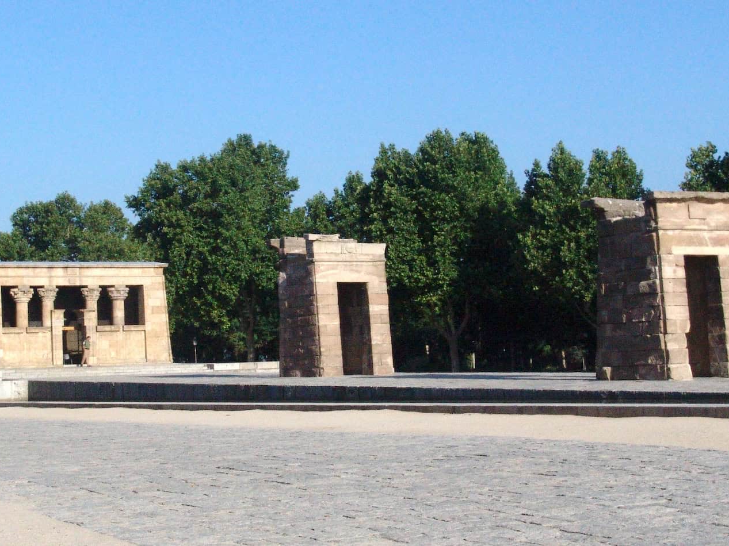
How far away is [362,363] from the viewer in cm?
2860

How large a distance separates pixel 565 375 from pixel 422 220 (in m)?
24.8

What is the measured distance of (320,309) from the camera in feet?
88.0

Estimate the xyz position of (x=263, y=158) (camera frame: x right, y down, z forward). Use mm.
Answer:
(-6950, -7878, 75666)

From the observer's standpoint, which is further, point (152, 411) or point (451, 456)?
point (152, 411)

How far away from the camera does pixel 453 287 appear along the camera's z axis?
4837 centimetres

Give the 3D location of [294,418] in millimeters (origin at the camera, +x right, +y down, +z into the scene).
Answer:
(-989, 2063, 15677)

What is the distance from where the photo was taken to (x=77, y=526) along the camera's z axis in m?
6.61

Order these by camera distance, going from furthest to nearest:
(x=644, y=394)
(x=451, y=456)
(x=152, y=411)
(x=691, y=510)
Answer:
(x=152, y=411)
(x=644, y=394)
(x=451, y=456)
(x=691, y=510)

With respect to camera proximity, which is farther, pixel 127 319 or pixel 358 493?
pixel 127 319

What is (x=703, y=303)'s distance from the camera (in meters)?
21.1

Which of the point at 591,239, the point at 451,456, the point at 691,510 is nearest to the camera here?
the point at 691,510

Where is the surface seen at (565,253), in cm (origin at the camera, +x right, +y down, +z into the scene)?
(778, -77, 4307)

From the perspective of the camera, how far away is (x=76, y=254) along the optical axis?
78.1 m

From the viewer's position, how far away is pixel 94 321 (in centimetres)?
4651

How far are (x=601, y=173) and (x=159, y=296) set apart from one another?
1972cm

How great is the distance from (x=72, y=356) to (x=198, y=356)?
773 inches

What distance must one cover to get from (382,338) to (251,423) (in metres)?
13.6

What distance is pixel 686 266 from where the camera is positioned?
21.5 meters

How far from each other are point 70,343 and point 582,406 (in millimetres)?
40430

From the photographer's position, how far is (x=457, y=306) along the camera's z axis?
51.0 m

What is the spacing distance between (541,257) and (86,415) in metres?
28.1

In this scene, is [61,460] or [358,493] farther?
[61,460]
